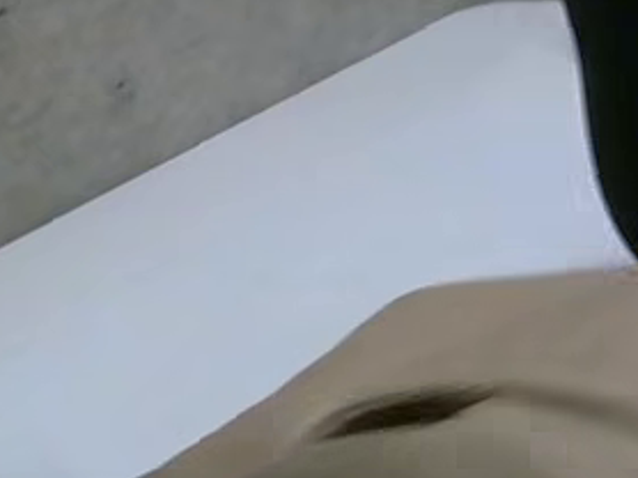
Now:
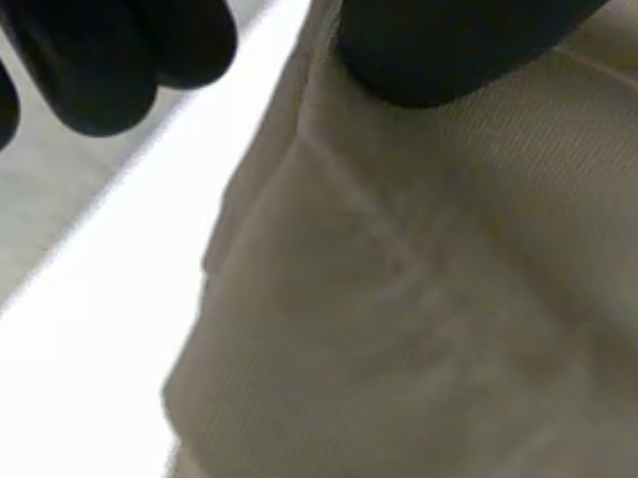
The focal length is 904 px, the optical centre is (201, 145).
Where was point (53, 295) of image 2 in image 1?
out of view
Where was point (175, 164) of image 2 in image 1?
out of view
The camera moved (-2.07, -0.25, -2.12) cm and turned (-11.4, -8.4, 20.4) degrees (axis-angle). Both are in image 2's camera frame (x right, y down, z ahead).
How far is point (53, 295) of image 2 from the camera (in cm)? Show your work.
Same point in image 1: out of view, so can't triangulate
Depth ≈ 65.4 cm
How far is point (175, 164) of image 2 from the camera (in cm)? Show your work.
Same point in image 1: out of view, so can't triangulate
Depth ≈ 67.4 cm
